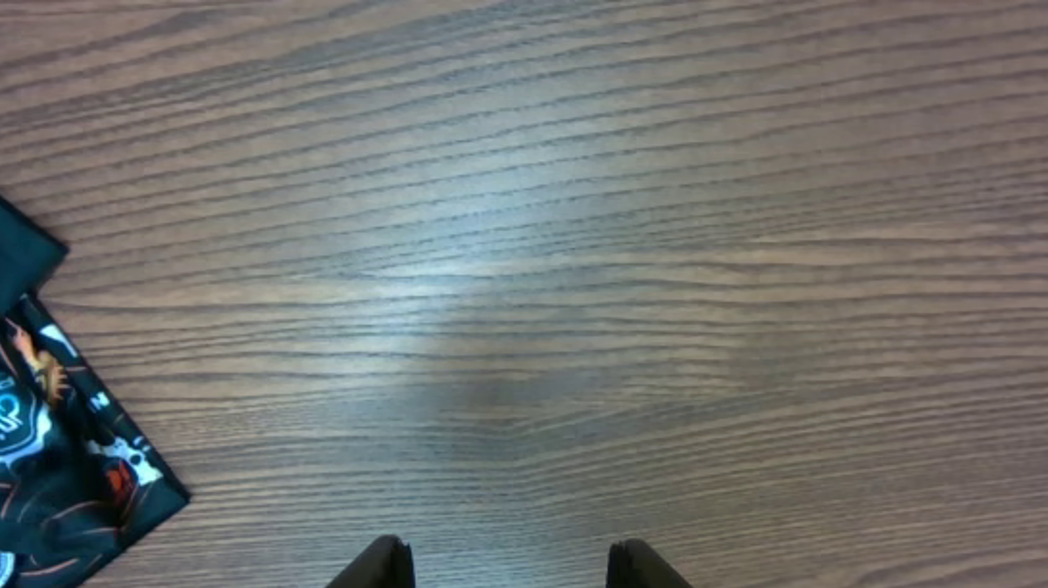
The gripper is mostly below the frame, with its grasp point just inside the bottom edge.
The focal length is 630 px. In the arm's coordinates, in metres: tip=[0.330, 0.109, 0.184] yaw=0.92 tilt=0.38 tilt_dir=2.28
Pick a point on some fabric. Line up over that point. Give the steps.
Fabric: at (37, 481)
Where the gripper would land: (474, 394)
Error right in the picture ≈ -0.182 m
Error up in the picture ≈ -0.033 m
Picture right, in the arm's axes = (cos(yaw), sin(yaw)) = (cos(0.92), sin(0.92)) = (0.606, 0.796)
Picture up, in the arm's axes = (-sin(yaw), cos(yaw)) = (-0.796, 0.606)
Move = error right · picture right + error up · picture up = -0.182 · (0.606, 0.796) + (-0.033) · (-0.796, 0.606) = (-0.084, -0.165) m
Goal = tip + move = (0.330, 0.109) + (-0.084, -0.165) = (0.246, -0.056) m
Distance to move = √((-0.084)² + (-0.165)²) = 0.185 m
Lined up before moving (within 0.02 m)? 0.185 ≥ 0.02, so no
